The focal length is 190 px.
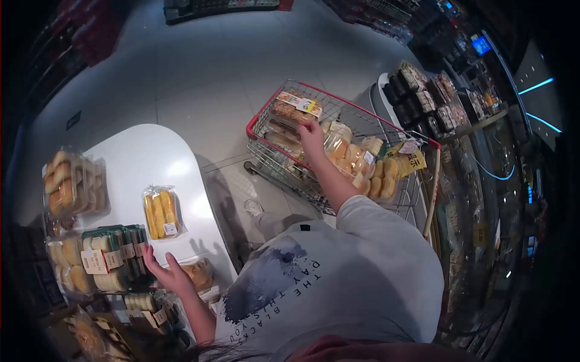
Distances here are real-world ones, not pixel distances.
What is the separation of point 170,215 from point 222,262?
25.5 cm

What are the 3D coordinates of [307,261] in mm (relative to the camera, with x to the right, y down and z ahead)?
(34, 122, 251)

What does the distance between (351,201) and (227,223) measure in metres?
1.04

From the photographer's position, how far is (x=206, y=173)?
4.019 ft

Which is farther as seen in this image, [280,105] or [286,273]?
[280,105]

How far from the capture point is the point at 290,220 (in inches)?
24.93

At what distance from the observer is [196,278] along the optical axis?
18.52 inches

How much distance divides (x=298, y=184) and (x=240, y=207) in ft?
1.83

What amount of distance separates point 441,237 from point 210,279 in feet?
4.40

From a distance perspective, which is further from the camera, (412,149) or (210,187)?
(210,187)

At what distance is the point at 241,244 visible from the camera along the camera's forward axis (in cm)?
124.7

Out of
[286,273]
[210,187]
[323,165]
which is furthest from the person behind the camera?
[210,187]

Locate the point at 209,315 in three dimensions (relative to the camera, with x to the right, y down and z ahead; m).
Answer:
(-0.168, 0.307, 0.304)

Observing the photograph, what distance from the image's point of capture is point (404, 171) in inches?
26.70

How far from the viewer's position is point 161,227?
0.52 metres

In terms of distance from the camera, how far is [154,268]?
0.851 feet

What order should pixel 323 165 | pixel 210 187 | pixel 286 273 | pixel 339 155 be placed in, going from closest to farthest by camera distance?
pixel 286 273, pixel 323 165, pixel 339 155, pixel 210 187

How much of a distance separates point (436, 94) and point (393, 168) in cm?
165.3

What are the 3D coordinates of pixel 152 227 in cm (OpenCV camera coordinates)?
(-46.5, 17.2, 52.0)

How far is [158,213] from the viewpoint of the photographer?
20.79 inches

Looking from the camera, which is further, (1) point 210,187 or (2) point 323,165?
(1) point 210,187

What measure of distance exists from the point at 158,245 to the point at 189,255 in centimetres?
12.9

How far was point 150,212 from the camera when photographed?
0.52 metres
